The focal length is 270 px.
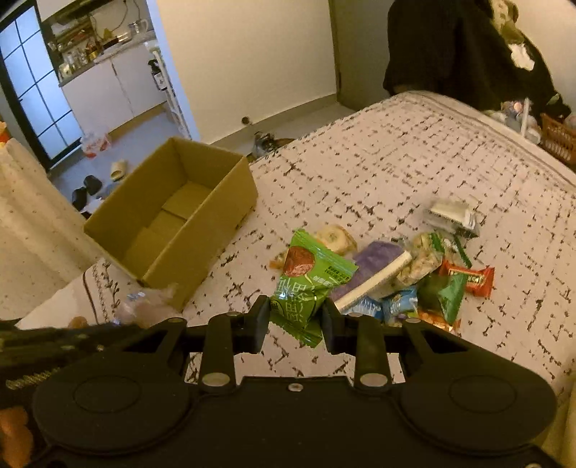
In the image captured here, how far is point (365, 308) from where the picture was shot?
0.241 meters

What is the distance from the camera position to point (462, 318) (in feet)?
0.740

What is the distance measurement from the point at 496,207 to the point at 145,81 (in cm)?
246.0

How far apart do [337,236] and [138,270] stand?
0.910 feet

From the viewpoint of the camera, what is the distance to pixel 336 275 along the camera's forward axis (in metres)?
0.129

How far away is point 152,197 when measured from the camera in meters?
0.370

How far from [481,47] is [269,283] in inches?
26.02

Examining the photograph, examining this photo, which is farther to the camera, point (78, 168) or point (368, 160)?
point (78, 168)

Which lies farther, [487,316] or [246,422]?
[487,316]

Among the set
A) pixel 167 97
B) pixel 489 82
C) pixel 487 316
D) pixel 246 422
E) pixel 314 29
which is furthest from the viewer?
pixel 167 97

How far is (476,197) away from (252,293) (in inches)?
13.31

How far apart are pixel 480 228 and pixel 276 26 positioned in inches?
52.59

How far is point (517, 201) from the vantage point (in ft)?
1.005

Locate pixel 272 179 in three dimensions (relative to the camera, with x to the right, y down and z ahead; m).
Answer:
(-0.037, -0.092, 0.419)

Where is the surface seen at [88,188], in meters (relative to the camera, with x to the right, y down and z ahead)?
(-1.328, -0.318, 1.327)

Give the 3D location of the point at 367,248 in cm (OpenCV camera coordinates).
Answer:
(7.6, 1.1, 28.1)

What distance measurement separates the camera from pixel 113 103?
1.669 meters

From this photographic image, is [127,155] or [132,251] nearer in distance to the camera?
[132,251]

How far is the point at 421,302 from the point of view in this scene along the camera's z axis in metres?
0.233

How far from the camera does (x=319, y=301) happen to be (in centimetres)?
12.3

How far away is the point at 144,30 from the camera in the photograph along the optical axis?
159.8 cm

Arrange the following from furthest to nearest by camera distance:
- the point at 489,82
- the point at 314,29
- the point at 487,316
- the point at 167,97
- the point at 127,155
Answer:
the point at 127,155 → the point at 167,97 → the point at 314,29 → the point at 489,82 → the point at 487,316

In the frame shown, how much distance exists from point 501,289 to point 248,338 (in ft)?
0.937
